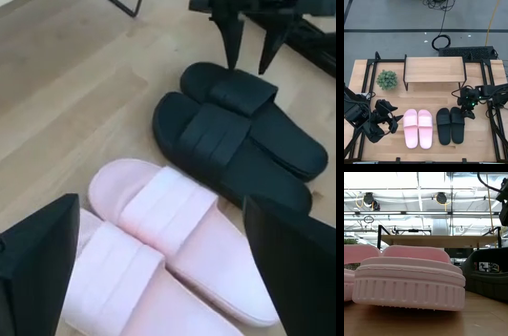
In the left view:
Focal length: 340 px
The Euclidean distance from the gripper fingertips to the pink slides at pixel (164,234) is 244 mm.
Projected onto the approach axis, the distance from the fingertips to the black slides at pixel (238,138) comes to 300 mm.
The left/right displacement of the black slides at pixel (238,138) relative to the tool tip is 114 mm to the right.
